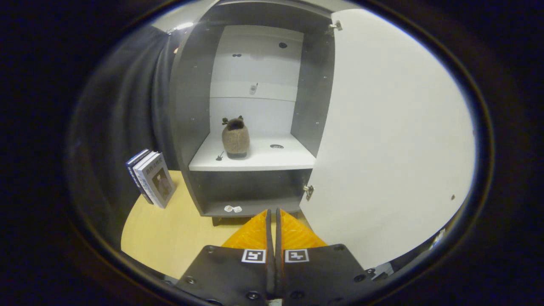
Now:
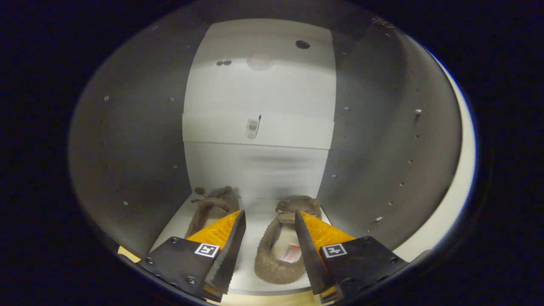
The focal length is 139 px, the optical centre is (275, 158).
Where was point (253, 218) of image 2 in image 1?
[255, 136]
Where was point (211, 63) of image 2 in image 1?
[228, 54]
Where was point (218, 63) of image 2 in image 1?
[233, 55]
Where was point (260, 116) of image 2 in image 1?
[257, 83]
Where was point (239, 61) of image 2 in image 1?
[246, 55]
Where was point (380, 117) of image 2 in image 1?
[314, 81]
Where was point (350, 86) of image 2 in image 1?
[306, 69]
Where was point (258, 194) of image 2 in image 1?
[254, 128]
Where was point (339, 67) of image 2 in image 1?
[302, 58]
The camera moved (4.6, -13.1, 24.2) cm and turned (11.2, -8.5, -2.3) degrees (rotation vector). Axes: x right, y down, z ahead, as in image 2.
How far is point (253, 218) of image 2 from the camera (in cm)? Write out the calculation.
In image 1: (255, 136)
Lens distortion: too large to triangulate
Depth by eye ≈ 25.5 cm
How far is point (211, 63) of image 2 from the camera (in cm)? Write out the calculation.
In image 1: (228, 54)
Lens distortion: too large to triangulate
Depth by eye ≈ 21.2 cm
